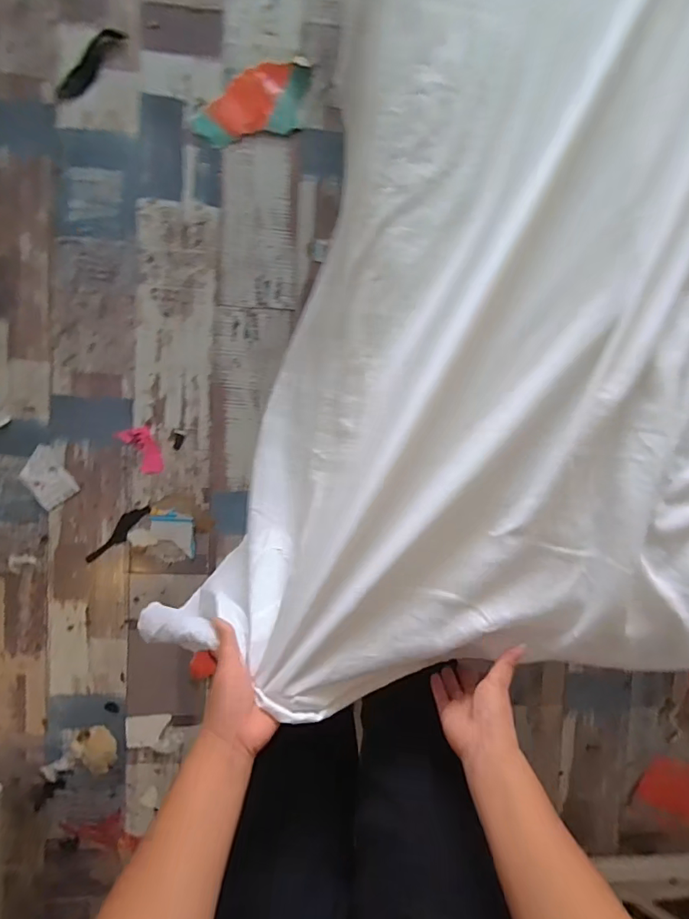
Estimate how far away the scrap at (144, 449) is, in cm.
99.1
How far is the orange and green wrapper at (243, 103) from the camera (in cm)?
95.1
